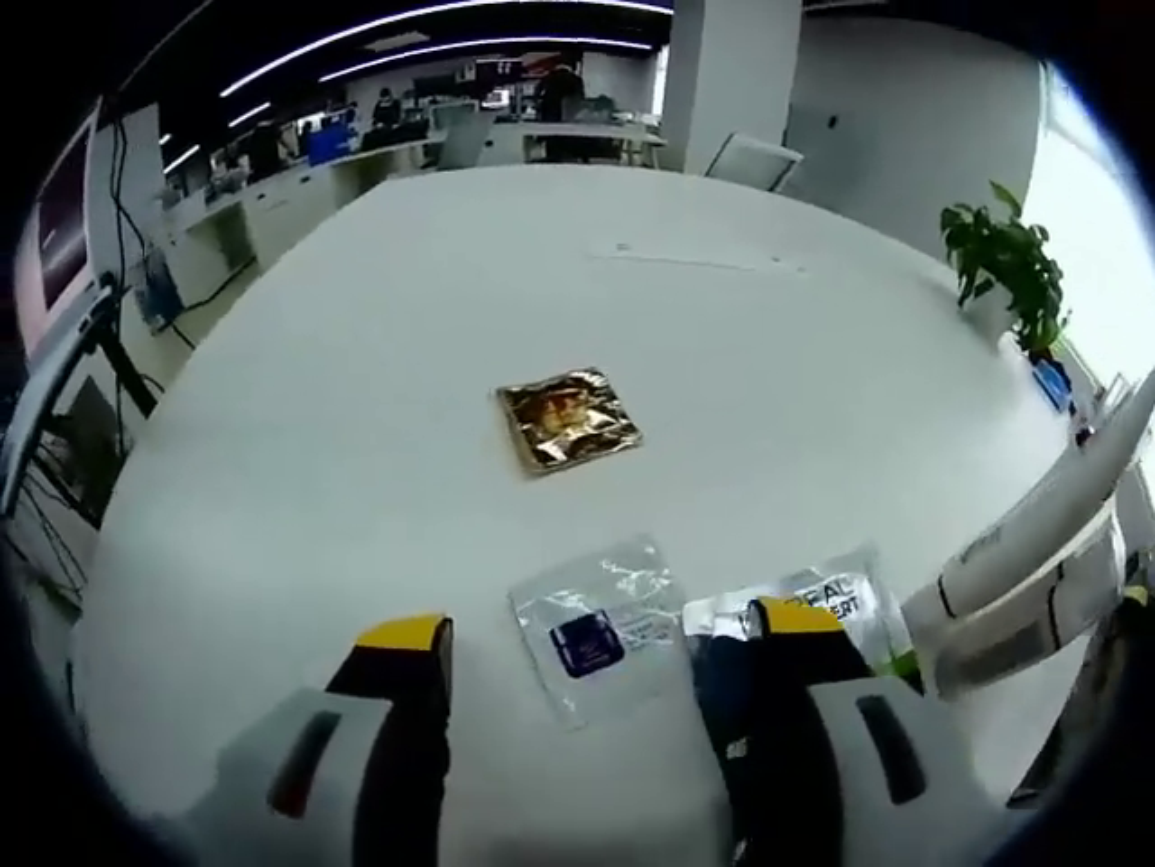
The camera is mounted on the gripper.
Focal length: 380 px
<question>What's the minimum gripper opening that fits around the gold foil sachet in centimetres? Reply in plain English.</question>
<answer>Just about 6.2 centimetres.</answer>
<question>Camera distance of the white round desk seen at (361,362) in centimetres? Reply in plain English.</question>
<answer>Close to 22.8 centimetres.</answer>
